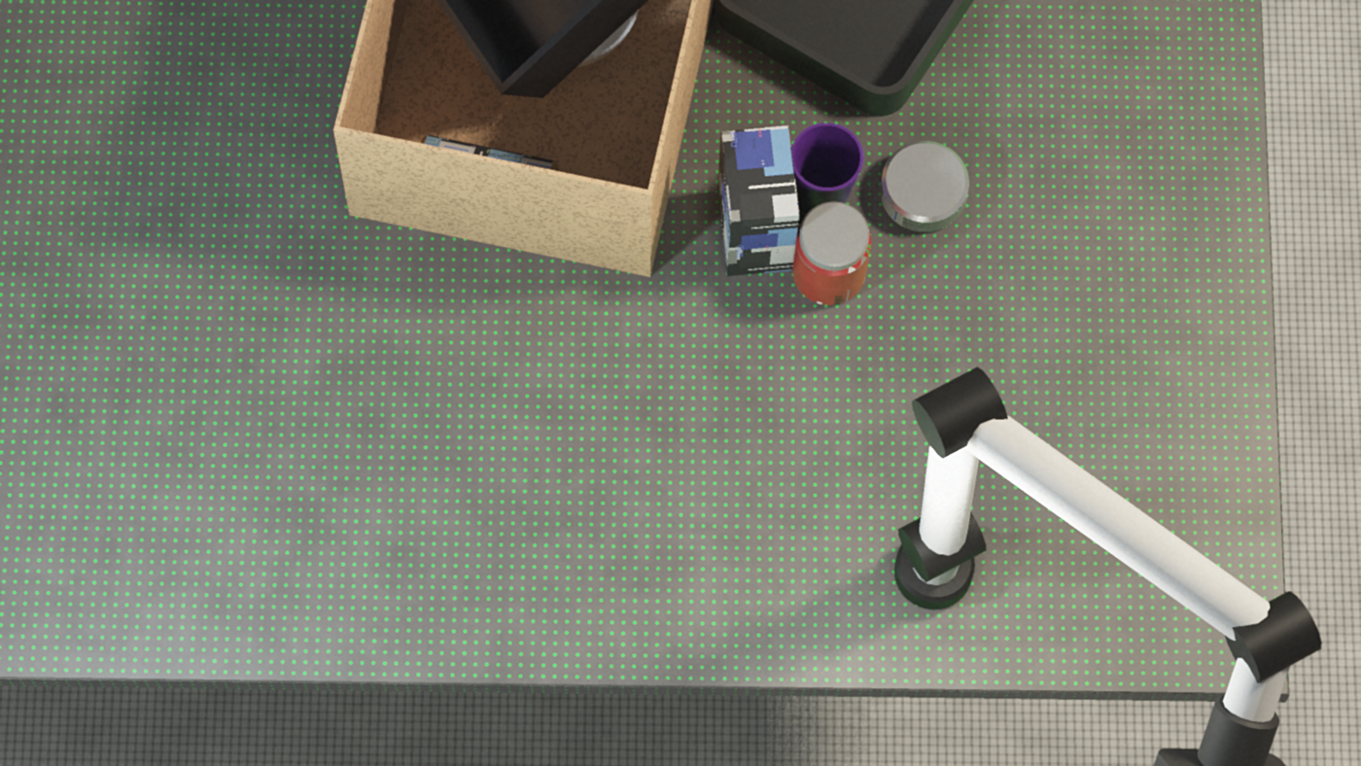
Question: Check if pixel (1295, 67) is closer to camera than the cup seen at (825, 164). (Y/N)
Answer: N

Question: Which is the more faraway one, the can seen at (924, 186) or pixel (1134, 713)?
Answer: pixel (1134, 713)

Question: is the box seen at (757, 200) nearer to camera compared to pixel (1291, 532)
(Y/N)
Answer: Y

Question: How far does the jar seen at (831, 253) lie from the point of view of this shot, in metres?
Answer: roughly 3.70 m

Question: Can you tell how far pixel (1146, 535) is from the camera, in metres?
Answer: roughly 3.29 m

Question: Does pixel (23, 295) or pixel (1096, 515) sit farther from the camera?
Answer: pixel (23, 295)

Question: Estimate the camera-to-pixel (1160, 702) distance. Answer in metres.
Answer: roughly 4.64 m

